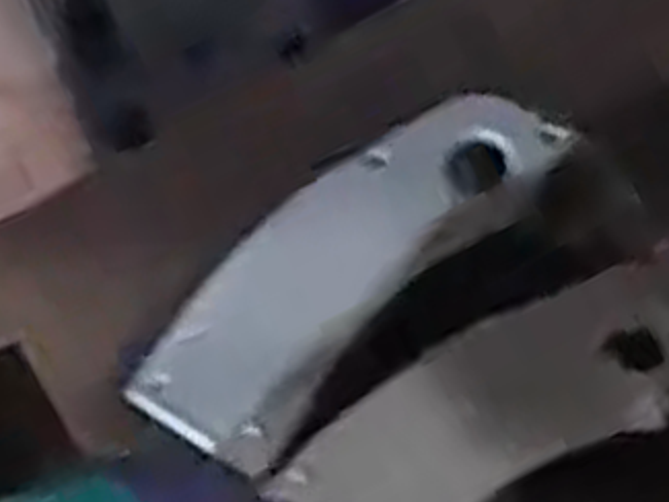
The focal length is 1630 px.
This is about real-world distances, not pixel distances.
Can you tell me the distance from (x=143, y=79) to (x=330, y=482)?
397 mm

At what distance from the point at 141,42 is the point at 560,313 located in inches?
15.62

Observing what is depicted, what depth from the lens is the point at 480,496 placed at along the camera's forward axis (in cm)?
56.6

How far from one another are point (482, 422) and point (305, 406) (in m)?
0.07

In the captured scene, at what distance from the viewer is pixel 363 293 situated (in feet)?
1.98

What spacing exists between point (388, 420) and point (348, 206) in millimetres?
83

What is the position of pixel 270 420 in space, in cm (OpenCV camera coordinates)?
(-2.3, 6.1, 59.3)

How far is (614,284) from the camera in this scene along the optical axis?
1.876 feet

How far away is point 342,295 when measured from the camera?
1.987 feet

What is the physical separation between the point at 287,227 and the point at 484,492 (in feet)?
0.41

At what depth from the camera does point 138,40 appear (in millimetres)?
895

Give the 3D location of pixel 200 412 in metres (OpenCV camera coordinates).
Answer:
(-0.049, 0.060, 0.608)

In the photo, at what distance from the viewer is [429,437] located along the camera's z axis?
574mm

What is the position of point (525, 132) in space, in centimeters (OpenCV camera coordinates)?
(7.1, -4.4, 60.1)

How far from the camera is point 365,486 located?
0.57 meters

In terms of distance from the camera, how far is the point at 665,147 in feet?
2.16

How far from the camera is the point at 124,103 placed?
921 millimetres
